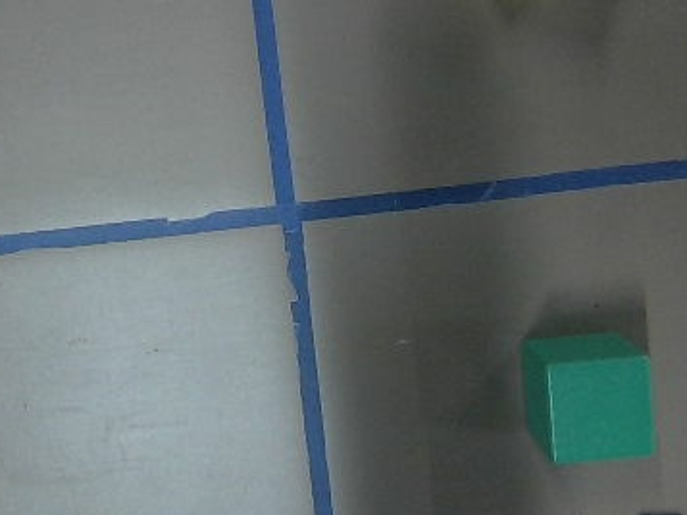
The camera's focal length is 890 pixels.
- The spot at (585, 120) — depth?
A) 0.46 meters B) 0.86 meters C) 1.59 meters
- A
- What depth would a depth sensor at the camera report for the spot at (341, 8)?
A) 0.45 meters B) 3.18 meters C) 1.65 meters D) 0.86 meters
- A
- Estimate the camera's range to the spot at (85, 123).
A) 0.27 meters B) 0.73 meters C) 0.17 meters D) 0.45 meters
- D
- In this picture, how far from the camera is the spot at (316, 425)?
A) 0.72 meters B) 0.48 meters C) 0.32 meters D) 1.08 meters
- B
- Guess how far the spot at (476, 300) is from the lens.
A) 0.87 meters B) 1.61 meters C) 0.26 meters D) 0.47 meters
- D
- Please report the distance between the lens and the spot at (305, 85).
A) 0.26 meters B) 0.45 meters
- B
